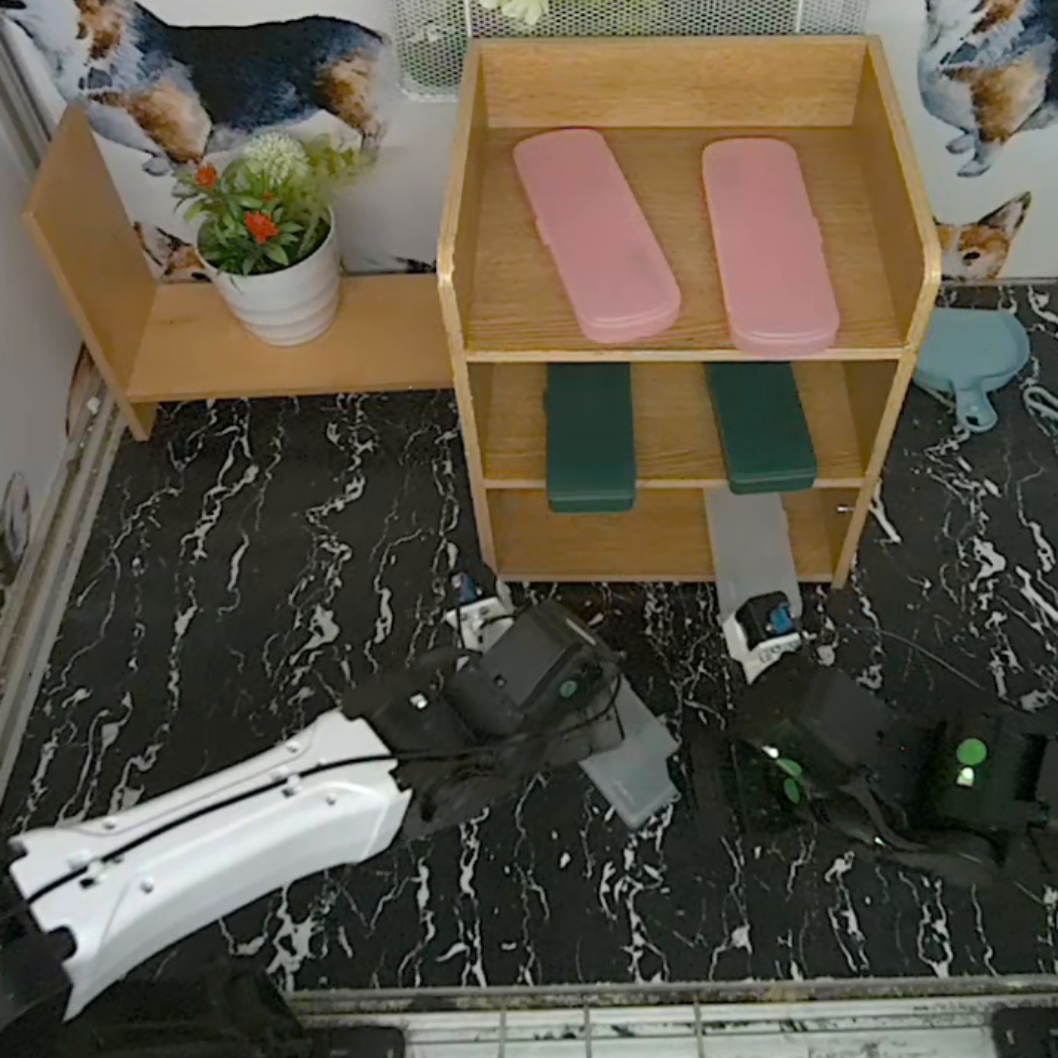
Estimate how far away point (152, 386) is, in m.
1.077
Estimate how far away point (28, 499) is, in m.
1.097
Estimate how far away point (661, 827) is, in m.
0.866
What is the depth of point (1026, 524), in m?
1.050
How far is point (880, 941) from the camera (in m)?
0.818
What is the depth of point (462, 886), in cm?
84.1
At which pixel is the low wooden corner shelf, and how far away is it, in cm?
(162, 340), 111.7 cm
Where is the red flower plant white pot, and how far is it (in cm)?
(267, 232), 99.5 cm
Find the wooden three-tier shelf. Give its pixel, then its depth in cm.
(865, 198), 86.2 cm
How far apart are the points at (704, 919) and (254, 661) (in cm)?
43.1
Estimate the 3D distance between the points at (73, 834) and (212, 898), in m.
0.068
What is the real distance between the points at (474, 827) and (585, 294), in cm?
42.8
